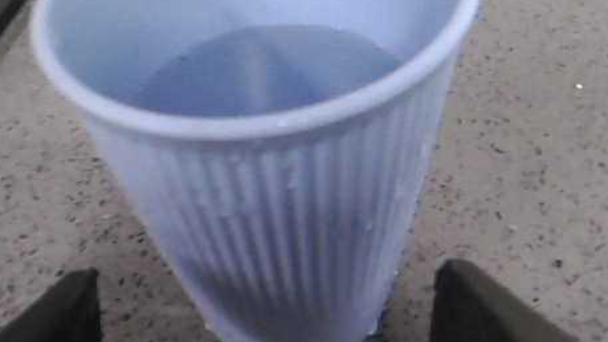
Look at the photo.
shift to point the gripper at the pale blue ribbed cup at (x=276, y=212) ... right: 0.000 m, up: 0.019 m
